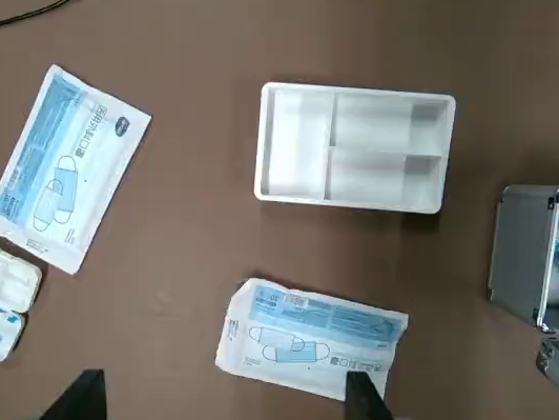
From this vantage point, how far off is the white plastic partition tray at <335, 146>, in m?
0.532 m
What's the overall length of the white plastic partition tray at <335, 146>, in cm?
23.6 cm
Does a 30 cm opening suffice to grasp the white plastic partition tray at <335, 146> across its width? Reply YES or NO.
YES
